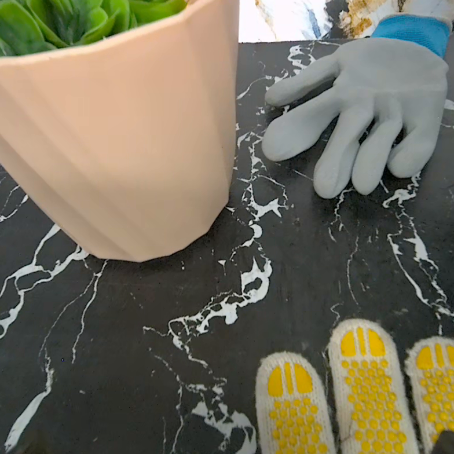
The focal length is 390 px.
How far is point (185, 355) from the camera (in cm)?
18.5
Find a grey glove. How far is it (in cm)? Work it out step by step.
Location: (385, 73)
Endpoints: (286, 112), (440, 125)
Apparent size = √((440 − 286)² + (125 − 112)²) = 155 px
Actual size ≈ 10.0 cm
Depth = focal length × actual size ÷ apparent size = 390 × 10.0 ÷ 155 = 25.2 cm
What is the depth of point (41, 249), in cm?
23.3
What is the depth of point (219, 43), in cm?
15.1
